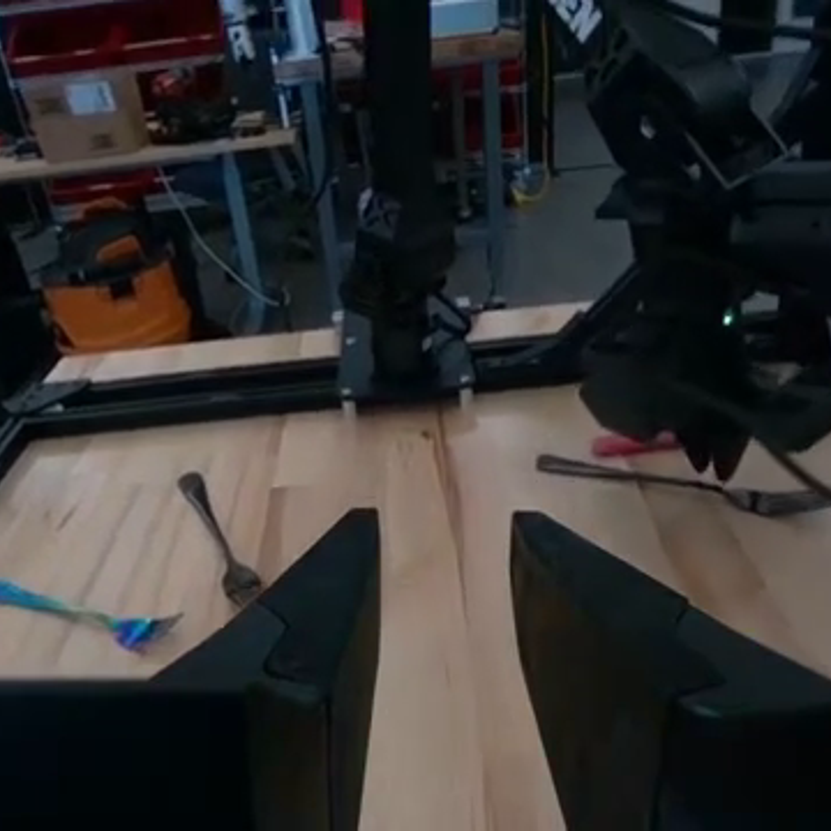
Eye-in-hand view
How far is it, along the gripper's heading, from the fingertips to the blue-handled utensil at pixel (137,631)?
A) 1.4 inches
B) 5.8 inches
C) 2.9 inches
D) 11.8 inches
D) 11.8 inches
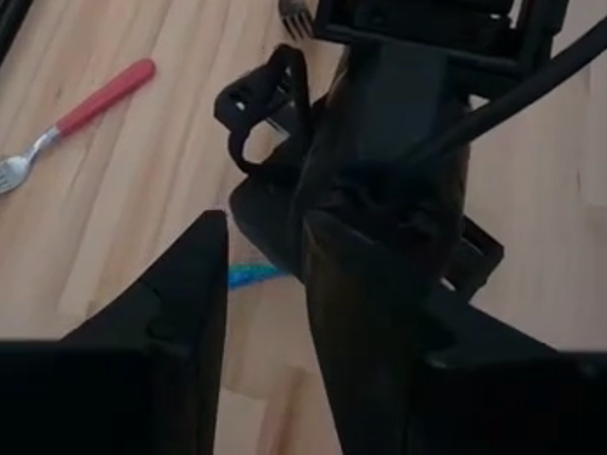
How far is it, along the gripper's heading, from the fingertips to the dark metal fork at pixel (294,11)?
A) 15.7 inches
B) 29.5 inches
A) 15.7 inches
